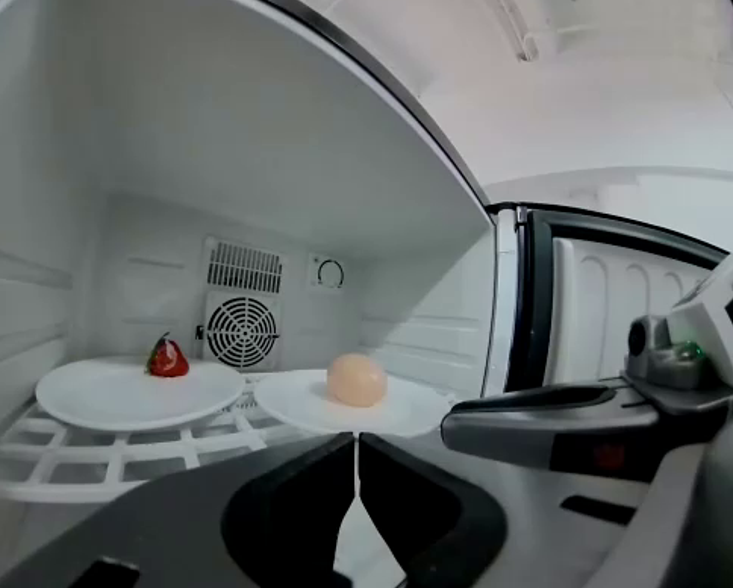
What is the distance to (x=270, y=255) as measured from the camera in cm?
26.8

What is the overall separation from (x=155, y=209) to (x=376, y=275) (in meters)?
0.286

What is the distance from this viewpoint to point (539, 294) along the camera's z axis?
0.198 m

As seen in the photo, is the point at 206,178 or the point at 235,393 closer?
the point at 235,393

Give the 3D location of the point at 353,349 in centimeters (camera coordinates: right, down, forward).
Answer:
(-2.0, 8.6, 34.6)

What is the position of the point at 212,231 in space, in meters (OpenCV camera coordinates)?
(-0.166, -0.073, 0.220)

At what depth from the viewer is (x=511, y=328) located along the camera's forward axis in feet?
0.703

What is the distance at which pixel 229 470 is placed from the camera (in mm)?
54

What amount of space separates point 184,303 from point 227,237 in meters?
0.087

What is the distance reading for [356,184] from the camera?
0.183 metres

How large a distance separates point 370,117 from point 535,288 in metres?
0.207

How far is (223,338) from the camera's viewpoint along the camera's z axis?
0.705ft

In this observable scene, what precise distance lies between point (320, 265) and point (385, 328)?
0.417 feet

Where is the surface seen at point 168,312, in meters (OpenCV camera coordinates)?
(-0.198, 0.014, 0.184)

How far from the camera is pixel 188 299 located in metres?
0.200

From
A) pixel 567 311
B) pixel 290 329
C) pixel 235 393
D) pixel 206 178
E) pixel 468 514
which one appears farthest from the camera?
pixel 290 329

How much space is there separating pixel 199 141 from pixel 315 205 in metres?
0.116

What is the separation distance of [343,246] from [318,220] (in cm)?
7.7

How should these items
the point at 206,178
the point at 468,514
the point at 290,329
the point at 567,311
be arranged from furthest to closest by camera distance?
the point at 290,329, the point at 567,311, the point at 206,178, the point at 468,514

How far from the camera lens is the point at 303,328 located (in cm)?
29.8

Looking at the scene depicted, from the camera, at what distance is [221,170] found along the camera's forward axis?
6.06 inches

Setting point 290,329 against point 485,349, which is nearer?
point 485,349

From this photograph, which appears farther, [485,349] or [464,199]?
[485,349]
